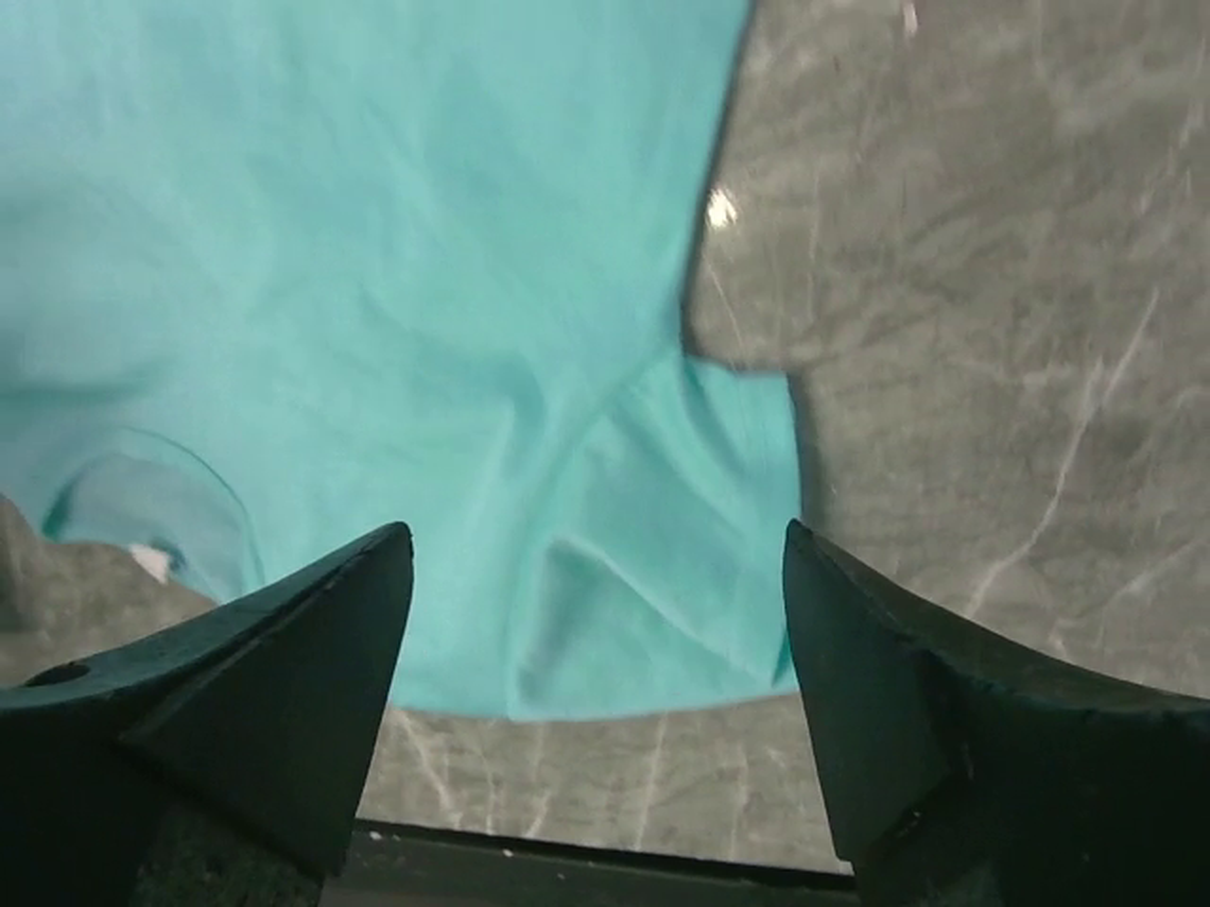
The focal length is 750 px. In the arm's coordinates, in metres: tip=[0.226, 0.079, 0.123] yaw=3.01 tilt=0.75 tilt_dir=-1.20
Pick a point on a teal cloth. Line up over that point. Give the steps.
Teal cloth: pixel (343, 259)
Spot straight below the gripper: (744, 433)
Gap right in the image ≈ -0.165 m
Gap up in the image ≈ 0.058 m
Image right, in the arm's axes = (cos(yaw), sin(yaw)) = (cos(3.01), sin(3.01)) = (-0.991, 0.131)
Image up, in the arm's axes = (-sin(yaw), cos(yaw)) = (-0.131, -0.991)
Move = gap right * image right + gap up * image up = -0.165 * (-0.991, 0.131) + 0.058 * (-0.131, -0.991) = (0.156, -0.079) m
Goal = tip + move = (0.226, 0.079) + (0.156, -0.079) = (0.382, 0.000) m
Distance to move = sqrt(0.156^2 + (-0.079)^2) = 0.175 m
Lined up before moving (within 0.02 m)? 0.175 >= 0.02, so no
